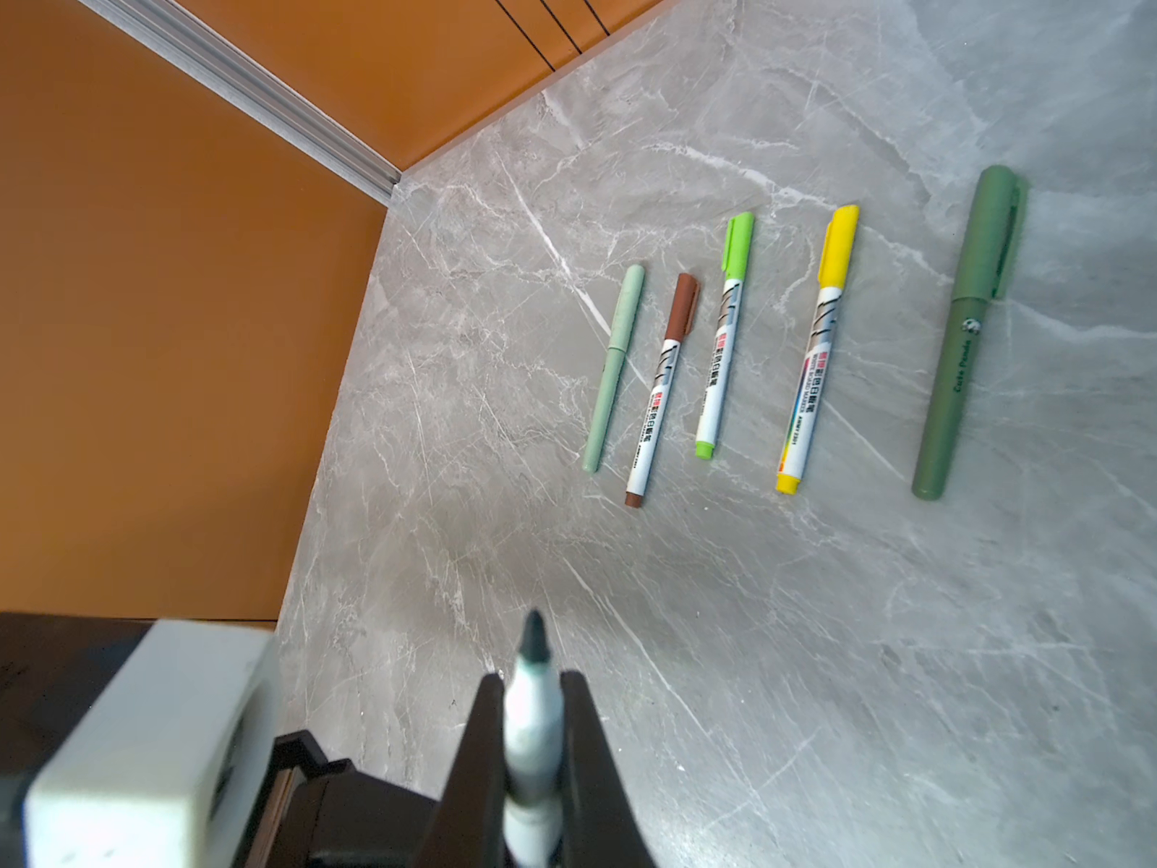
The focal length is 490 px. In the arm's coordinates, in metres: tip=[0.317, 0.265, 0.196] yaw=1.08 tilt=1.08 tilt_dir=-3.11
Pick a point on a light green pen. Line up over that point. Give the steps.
Light green pen: at (722, 338)
Where the gripper would land: (816, 672)
Gap right in the picture ≈ -0.013 m
Gap up in the picture ≈ 0.163 m
Picture right, in the arm's axes = (cos(yaw), sin(yaw)) = (cos(1.08), sin(1.08)) = (0.471, 0.882)
Picture up, in the arm's axes = (-sin(yaw), cos(yaw)) = (-0.882, 0.471)
Move = gap right · picture right + gap up · picture up = -0.013 · (0.471, 0.882) + 0.163 · (-0.882, 0.471) = (-0.150, 0.065) m
Goal = tip + move = (0.317, 0.265) + (-0.150, 0.065) = (0.167, 0.330) m
Distance to move = √((-0.150)² + 0.065²) = 0.163 m
Lined up to begin with (within 0.02 m)? 0.163 ≥ 0.02, so no
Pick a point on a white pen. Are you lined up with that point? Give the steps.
White pen: at (531, 725)
Where the gripper would land: (816, 672)
Gap right in the picture ≈ 0.013 m, after correcting for the viewing angle (in raw pixels, the point is left of the landing spot)
Gap up in the picture ≈ -0.001 m
Picture right, in the arm's axes = (cos(yaw), sin(yaw)) = (cos(1.08), sin(1.08)) = (0.471, 0.882)
Picture up, in the arm's axes = (-sin(yaw), cos(yaw)) = (-0.882, 0.471)
Move = gap right · picture right + gap up · picture up = 0.013 · (0.471, 0.882) + (-0.001) · (-0.882, 0.471) = (0.007, 0.011) m
Goal = tip + move = (0.317, 0.265) + (0.007, 0.011) = (0.324, 0.276) m
Distance to move = √(0.007² + 0.011²) = 0.013 m
Lined up (within 0.02 m)? 0.013 < 0.02, so yes
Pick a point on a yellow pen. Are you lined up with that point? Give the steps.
Yellow pen: at (816, 352)
Where the gripper would land: (816, 672)
Gap right in the picture ≈ 0.031 m
Gap up in the picture ≈ 0.137 m
Picture right, in the arm's axes = (cos(yaw), sin(yaw)) = (cos(1.08), sin(1.08)) = (0.471, 0.882)
Picture up, in the arm's axes = (-sin(yaw), cos(yaw)) = (-0.882, 0.471)
Move = gap right · picture right + gap up · picture up = 0.031 · (0.471, 0.882) + 0.137 · (-0.882, 0.471) = (-0.106, 0.092) m
Goal = tip + move = (0.317, 0.265) + (-0.106, 0.092) = (0.211, 0.357) m
Distance to move = √((-0.106)² + 0.092²) = 0.140 m
Lined up (within 0.02 m)? 0.140 ≥ 0.02, so no
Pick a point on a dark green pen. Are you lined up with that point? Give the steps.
Dark green pen: at (965, 338)
Where the gripper would land: (816, 672)
Gap right in the picture ≈ 0.085 m
Gap up in the picture ≈ 0.121 m
Picture right, in the arm's axes = (cos(yaw), sin(yaw)) = (cos(1.08), sin(1.08)) = (0.471, 0.882)
Picture up, in the arm's axes = (-sin(yaw), cos(yaw)) = (-0.882, 0.471)
Move = gap right · picture right + gap up · picture up = 0.085 · (0.471, 0.882) + 0.121 · (-0.882, 0.471) = (-0.067, 0.132) m
Goal = tip + move = (0.317, 0.265) + (-0.067, 0.132) = (0.250, 0.397) m
Distance to move = √((-0.067)² + 0.132²) = 0.148 m
Lined up (within 0.02 m)? 0.148 ≥ 0.02, so no
